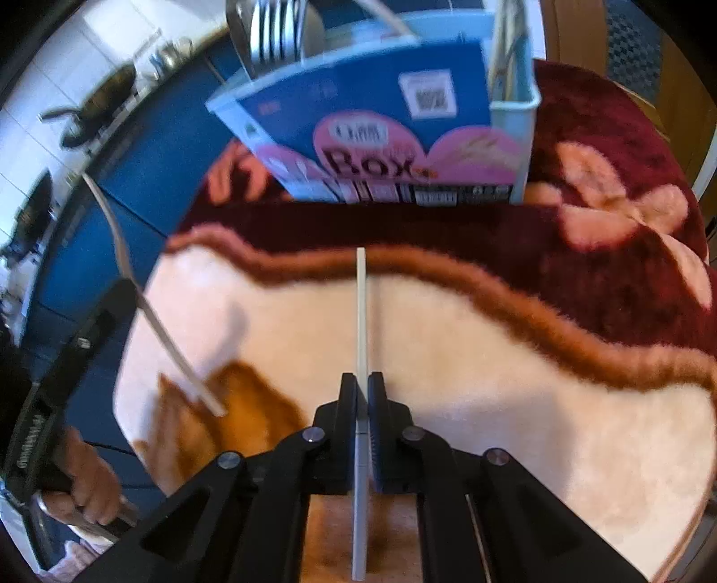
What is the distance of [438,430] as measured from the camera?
11.6 cm

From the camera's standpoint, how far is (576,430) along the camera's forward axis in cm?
8.9

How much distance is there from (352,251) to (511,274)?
0.311 feet

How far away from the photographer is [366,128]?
0.111m

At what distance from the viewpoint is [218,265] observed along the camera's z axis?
0.219 m

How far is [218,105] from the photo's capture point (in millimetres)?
117

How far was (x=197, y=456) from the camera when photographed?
0.526 ft

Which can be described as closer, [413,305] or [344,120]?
[344,120]

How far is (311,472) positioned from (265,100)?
159 mm

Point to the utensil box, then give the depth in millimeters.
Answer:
(381,135), 113 millimeters

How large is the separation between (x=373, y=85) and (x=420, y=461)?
136 mm

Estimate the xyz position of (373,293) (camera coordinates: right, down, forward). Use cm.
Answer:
(0.8, -1.0, 15.2)

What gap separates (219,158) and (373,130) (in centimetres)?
33.3

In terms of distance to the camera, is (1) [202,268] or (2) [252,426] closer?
(2) [252,426]

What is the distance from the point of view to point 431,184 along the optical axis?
0.143 metres

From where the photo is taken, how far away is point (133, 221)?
48.8cm

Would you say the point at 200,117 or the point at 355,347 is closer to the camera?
the point at 355,347

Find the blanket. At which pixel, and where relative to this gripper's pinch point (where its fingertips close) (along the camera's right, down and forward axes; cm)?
[493, 381], offset (6.1, -0.4, -1.5)

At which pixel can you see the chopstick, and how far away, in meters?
(361, 314), 0.142 meters

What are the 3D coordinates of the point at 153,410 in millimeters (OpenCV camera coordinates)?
(-198, 95, 197)
